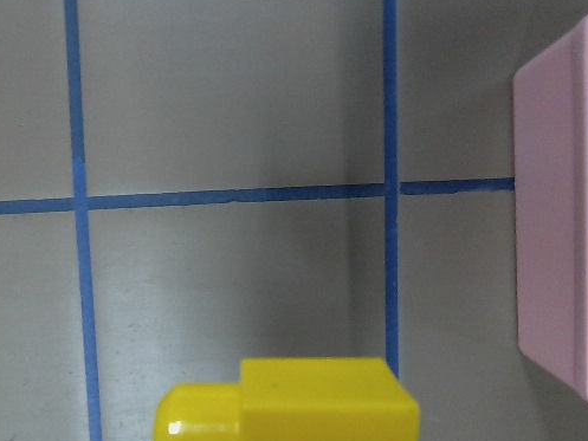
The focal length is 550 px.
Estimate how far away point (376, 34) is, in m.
0.415
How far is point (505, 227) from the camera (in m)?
0.430
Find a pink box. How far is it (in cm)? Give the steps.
Position in the image: (561, 255)
Endpoints: (561, 38), (561, 378)
Size in pixels = 378 - 38 = 340 px
True size: about 22.4 cm
Distance = focal length * true size / size in pixels = 550 * 22.4 / 340 = 36.2 cm
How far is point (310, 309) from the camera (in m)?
0.436
